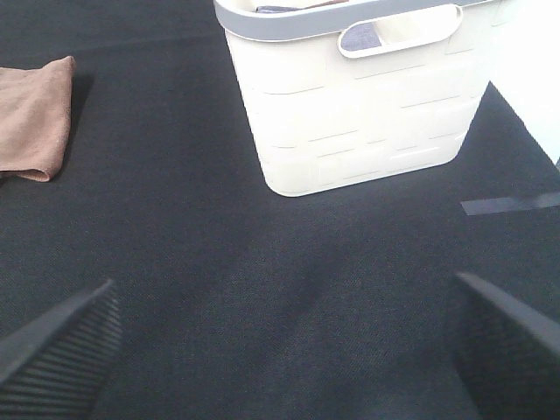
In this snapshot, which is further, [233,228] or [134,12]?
[134,12]

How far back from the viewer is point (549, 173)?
0.454 meters

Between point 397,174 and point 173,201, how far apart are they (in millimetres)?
242

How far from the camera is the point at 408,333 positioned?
0.361 m

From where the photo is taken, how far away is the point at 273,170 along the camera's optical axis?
1.413ft

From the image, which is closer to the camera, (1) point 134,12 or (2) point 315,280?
(2) point 315,280

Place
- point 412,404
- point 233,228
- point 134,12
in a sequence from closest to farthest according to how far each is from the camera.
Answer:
point 412,404, point 233,228, point 134,12

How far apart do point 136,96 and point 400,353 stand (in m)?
0.460

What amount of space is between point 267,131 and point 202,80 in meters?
0.267

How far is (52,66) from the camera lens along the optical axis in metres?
0.599

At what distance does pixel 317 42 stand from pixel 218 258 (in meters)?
0.220

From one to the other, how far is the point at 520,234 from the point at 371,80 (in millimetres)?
207

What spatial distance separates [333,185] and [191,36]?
37.8 centimetres

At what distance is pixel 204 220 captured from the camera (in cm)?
45.2

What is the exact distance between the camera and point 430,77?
0.361 metres

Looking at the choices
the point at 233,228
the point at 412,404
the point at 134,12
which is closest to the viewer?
the point at 412,404

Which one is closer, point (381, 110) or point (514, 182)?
point (381, 110)

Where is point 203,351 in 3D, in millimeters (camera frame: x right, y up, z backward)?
(-64, -130, -365)

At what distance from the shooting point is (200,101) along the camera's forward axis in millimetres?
579

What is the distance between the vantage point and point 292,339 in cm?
36.5

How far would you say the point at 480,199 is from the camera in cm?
44.0

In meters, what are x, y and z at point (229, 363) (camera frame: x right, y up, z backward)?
(-0.041, -0.137, -0.357)

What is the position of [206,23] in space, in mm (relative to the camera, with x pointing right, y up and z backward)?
(-118, 274, -702)
